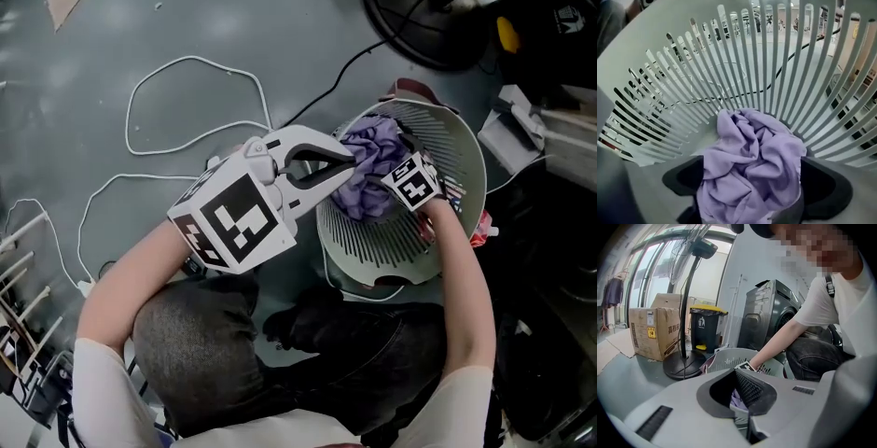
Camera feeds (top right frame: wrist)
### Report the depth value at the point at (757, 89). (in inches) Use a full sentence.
From the viewpoint of this photo, the point at (757, 89) is 6 in away.

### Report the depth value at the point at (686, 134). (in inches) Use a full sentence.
From the viewpoint of this photo, the point at (686, 134) is 8 in away.

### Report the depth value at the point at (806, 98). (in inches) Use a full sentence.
From the viewpoint of this photo, the point at (806, 98) is 4 in away.

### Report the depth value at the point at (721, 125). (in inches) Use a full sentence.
From the viewpoint of this photo, the point at (721, 125) is 6 in away.

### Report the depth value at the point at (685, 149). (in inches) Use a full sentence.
From the viewpoint of this photo, the point at (685, 149) is 7 in away.

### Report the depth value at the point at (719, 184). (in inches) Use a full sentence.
From the viewpoint of this photo, the point at (719, 184) is 4 in away.

